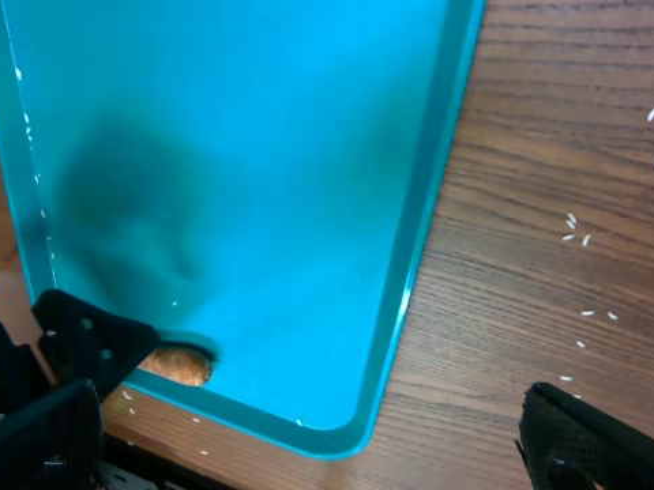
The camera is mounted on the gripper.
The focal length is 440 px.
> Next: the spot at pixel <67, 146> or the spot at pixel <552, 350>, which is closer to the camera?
the spot at pixel <552, 350>
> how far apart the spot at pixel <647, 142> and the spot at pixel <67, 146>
0.341 metres
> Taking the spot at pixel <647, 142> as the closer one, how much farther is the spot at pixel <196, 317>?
0.131 metres
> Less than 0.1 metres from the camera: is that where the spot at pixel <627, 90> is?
no
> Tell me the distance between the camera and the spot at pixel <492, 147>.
0.222 metres
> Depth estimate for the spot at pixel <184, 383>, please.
0.331 metres
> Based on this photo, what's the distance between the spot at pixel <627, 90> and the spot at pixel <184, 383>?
0.324 metres
